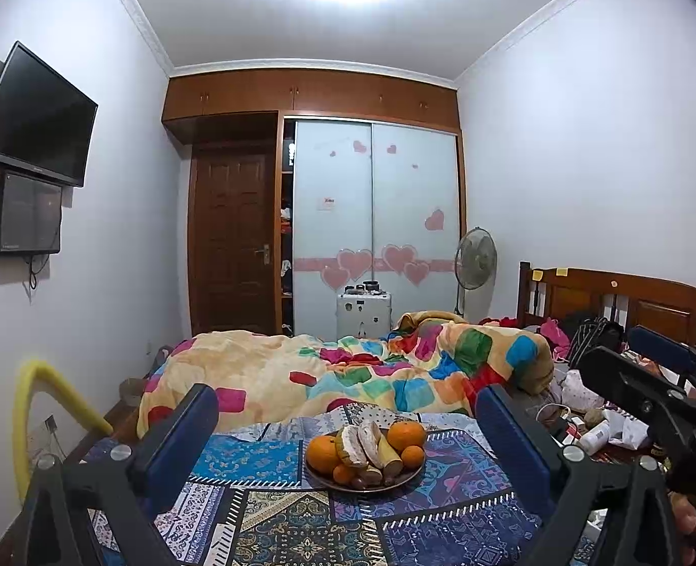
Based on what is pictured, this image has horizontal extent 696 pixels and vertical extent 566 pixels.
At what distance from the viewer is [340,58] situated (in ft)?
6.924

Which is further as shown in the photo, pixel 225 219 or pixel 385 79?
pixel 225 219

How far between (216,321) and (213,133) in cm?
176.4

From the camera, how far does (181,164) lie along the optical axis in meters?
2.603

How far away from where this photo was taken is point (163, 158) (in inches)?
84.70

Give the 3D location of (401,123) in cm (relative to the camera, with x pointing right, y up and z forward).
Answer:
(44.1, 133.1, 232.9)

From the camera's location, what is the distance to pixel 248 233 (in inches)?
109.38

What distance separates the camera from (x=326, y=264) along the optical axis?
236.2 centimetres

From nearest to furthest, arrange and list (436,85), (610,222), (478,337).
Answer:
(478,337) → (610,222) → (436,85)

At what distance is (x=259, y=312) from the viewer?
2.825m

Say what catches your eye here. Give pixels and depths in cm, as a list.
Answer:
- patterned cloth (307, 539): 28.1 cm
- banana (390, 458): 41.3 cm
- large orange (406, 435): 44.9 cm

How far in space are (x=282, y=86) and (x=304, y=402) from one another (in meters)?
2.394

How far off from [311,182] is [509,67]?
69.54 inches

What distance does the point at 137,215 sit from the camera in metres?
1.805

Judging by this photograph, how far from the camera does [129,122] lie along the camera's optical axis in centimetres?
147.0

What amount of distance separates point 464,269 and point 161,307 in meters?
2.356

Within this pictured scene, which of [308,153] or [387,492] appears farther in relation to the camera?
[308,153]

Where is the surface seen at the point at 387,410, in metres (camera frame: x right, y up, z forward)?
(0.098, -0.311, 0.718)
